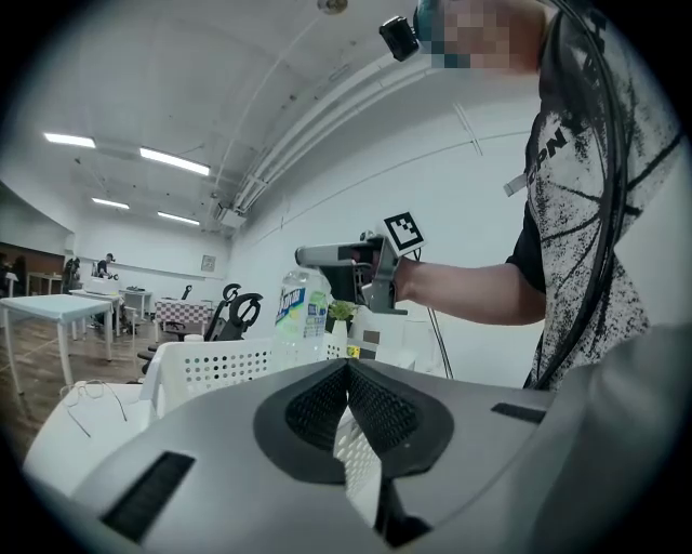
I want to know how far pixel (293, 160) is from the spot at (302, 307). Reply in plain English.
Answer:
The distance of pixel (293, 160) from the spot at (302, 307) is about 230.0cm.
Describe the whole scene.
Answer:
In a bright room with white walls and strip lights on the ceiling, a person in a black and white patterned shirt holds a gripper with a black and white square marker at the top of a clear bottle. A white basket with holes and a pair of glasses are on the white surface nearby, and the dark jaws of another gripper fill the foreground. Tables, chairs and another person can be seen in the background.
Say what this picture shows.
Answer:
A person uses a hand-held gripper on a clear, labelled bottle beside a white plastic basket in a large white room.
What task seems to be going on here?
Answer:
Picking up or placing a bottle
